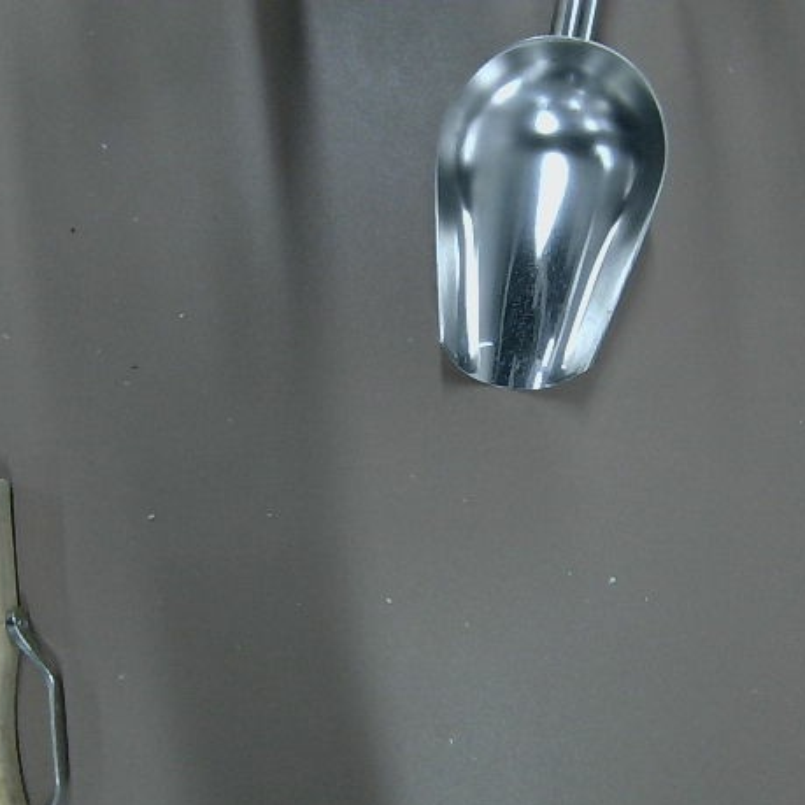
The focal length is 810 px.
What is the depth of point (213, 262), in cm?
38.9
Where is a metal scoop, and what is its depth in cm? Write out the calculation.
Pixel: (551, 162)
Edge pixels: (551, 35), (551, 384)
Apparent span = 384 - 35 = 349 px
Real span ≈ 14.7 cm
Depth = focal length * real span / apparent span = 810 * 14.7 / 349 = 34.1 cm
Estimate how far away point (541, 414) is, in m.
0.379
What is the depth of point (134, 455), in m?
0.385
